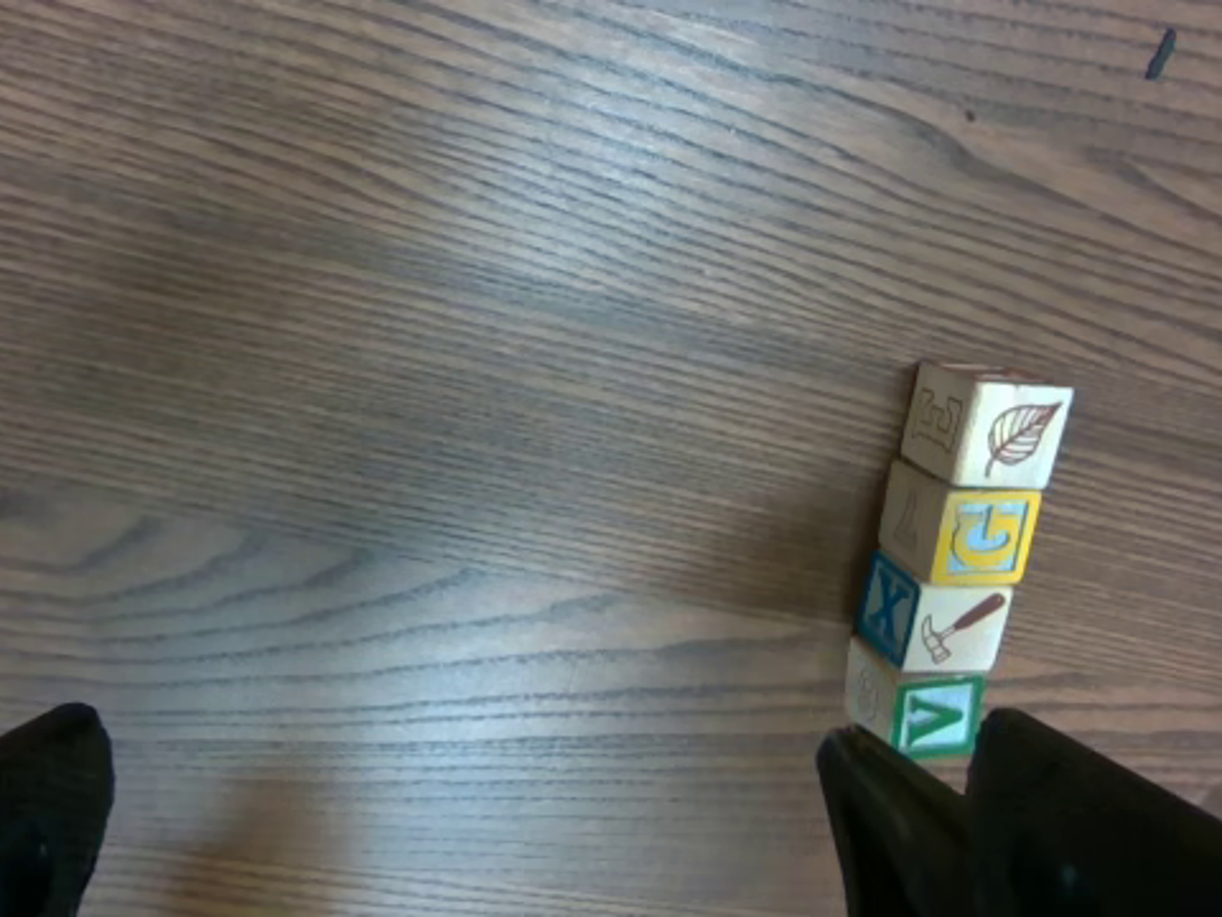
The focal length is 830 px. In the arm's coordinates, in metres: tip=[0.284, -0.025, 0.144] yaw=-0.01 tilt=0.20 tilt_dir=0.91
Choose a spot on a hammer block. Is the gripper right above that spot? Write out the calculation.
Hammer block: pixel (935, 625)
Where the gripper would land: (461, 419)
Error right in the image ≈ 0.141 m
Error up in the image ≈ -0.060 m
Image right, in the arm's axes = (cos(yaw), sin(yaw)) = (cos(-0.01), sin(-0.01)) = (1.000, -0.010)
Image up, in the arm's axes = (-sin(yaw), cos(yaw)) = (0.010, 1.000)
Move = error right * image right + error up * image up = 0.141 * (1.000, -0.010) + (-0.060) * (0.010, 1.000) = (0.140, -0.061) m
Goal = tip + move = (0.284, -0.025) + (0.140, -0.061) = (0.424, -0.086) m
Distance to move = sqrt(0.140^2 + (-0.061)^2) = 0.153 m
Lined up (within 0.02 m)? 0.153 >= 0.02, so no
